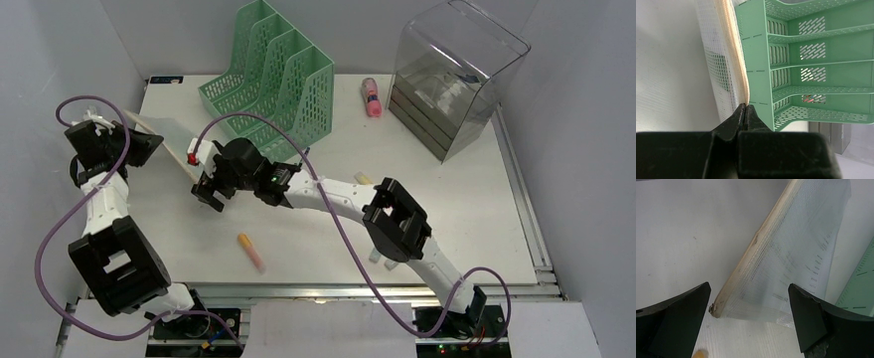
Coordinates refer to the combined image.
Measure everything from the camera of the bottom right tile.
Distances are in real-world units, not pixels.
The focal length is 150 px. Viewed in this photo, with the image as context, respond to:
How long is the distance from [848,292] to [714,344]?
0.25 meters

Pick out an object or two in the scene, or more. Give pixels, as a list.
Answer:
- pouch (799, 254)

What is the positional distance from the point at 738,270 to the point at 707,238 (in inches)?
7.33

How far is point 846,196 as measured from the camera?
0.35 meters

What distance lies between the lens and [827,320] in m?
0.07

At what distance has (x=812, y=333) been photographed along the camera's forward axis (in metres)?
0.09

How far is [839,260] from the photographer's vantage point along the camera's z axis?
0.30 metres

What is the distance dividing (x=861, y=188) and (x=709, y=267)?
418 millimetres

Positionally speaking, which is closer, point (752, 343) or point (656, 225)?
point (752, 343)

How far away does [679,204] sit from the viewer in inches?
11.74

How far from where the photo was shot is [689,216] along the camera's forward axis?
0.29 metres

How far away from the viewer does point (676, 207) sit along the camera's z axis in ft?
0.97

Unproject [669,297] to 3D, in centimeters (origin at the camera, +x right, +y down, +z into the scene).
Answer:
(-14.6, 4.5, 24.8)

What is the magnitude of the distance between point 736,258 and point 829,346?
0.23m

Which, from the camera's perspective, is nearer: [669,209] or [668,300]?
[668,300]

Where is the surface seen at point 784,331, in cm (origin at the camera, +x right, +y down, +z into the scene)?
(5.1, 10.6, 25.4)

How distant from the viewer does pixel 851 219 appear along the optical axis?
0.34 metres

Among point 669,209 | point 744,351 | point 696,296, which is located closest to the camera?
point 696,296
